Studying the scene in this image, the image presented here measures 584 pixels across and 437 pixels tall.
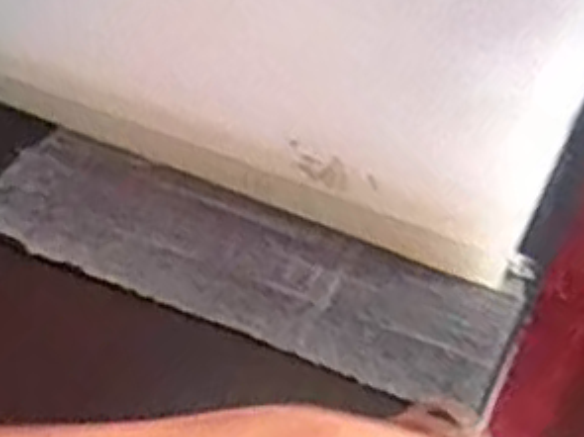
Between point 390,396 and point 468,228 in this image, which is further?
point 468,228

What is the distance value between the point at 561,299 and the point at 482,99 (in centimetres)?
11.2

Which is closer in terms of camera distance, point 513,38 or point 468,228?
point 468,228

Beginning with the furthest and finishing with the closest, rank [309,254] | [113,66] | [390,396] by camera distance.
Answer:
[113,66], [309,254], [390,396]

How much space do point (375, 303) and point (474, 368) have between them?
5.1 cm

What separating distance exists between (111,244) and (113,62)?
0.108 metres

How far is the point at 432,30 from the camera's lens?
1.945 feet

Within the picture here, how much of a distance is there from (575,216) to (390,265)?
0.381ft

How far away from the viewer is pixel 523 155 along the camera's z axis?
573 millimetres

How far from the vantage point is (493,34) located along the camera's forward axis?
0.602 m

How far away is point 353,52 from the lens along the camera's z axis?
0.559m

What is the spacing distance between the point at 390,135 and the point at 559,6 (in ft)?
0.553

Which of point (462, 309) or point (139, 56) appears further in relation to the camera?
point (139, 56)

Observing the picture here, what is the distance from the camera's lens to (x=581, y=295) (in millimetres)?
529

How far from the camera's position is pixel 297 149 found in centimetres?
51.9

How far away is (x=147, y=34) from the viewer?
56.5cm

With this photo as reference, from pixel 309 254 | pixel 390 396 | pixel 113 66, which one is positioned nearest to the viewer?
pixel 390 396

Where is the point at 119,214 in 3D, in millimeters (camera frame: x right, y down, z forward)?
(-79, -2, 521)

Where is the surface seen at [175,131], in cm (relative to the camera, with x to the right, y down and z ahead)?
(-5.6, -4.1, 54.5)

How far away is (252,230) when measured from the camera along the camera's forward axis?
525mm

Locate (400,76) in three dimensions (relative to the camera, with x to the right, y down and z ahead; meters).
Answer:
(0.053, -0.069, 0.560)

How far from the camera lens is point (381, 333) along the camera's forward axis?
48.6 cm
